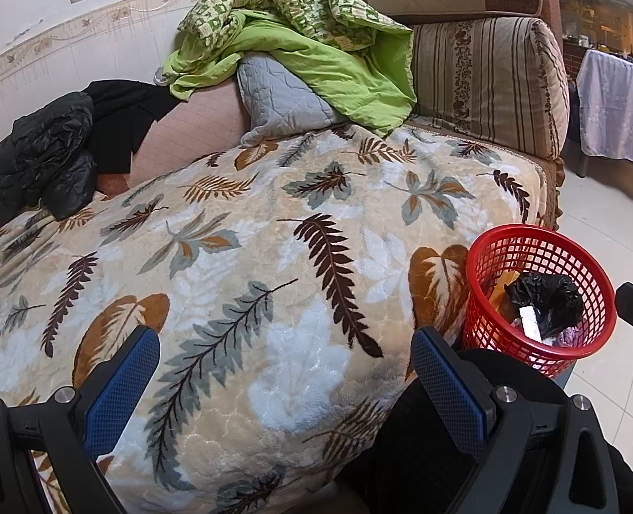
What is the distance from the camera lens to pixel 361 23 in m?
0.69

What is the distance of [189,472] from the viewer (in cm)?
19.6

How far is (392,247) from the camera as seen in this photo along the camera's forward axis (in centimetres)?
36.2

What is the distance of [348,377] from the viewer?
266mm

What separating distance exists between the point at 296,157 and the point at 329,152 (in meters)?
0.08

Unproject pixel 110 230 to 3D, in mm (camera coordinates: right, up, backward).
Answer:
(-395, 47, -496)

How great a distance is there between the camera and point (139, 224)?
0.49 meters

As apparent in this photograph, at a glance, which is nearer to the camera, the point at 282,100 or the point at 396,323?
the point at 396,323

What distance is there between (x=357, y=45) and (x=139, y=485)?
3.513 feet

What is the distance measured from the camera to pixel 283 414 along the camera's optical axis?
0.24 m

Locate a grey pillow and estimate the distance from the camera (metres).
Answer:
[277,107], 0.723 metres

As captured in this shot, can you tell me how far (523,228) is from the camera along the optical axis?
348 mm

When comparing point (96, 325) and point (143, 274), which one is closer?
point (96, 325)

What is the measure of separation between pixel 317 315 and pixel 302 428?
0.365 feet

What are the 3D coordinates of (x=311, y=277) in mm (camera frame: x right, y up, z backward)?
(-6, -22, -337)

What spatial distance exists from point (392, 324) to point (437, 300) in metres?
0.07

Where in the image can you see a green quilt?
(287, 32)

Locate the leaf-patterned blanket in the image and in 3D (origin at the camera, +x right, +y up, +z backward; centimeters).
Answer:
(237, 258), at (-10.0, -0.2, -38.2)

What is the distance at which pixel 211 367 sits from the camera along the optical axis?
25.3cm
